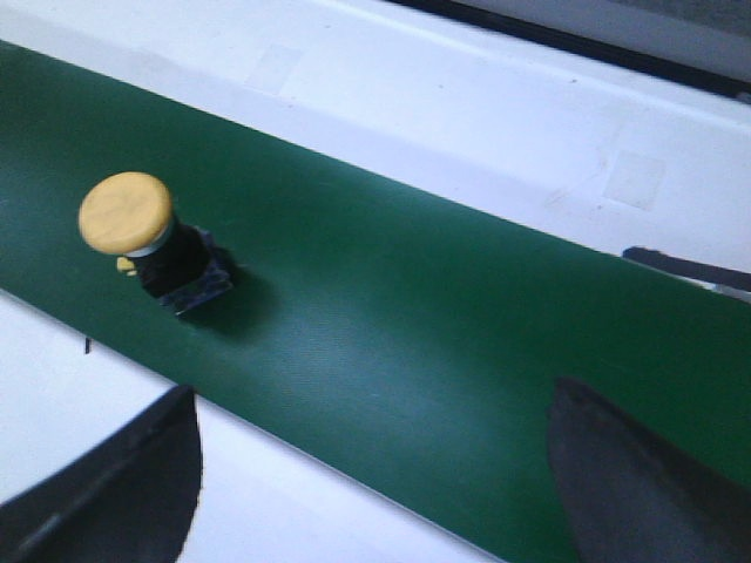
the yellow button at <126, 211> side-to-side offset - Left by 0.105 meters
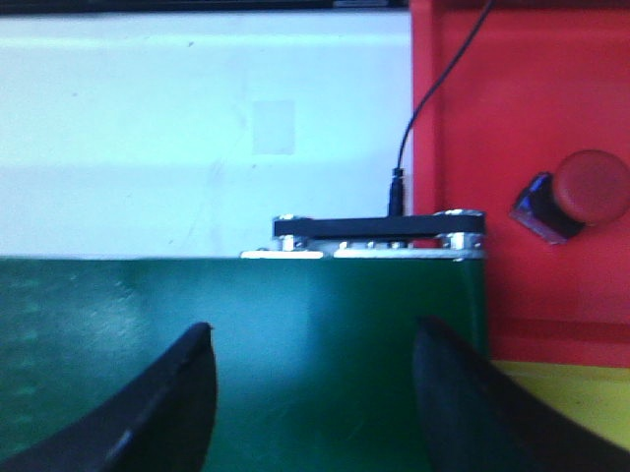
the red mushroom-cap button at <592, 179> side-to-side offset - Right by 0.133 meters
